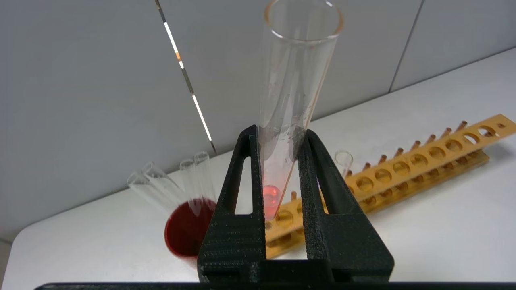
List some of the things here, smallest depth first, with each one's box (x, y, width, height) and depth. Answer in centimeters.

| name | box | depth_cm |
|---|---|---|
| wooden test tube rack | [265, 114, 251, 145] | 34.4 |
| red cup | [164, 199, 52, 58] | 36.4 |

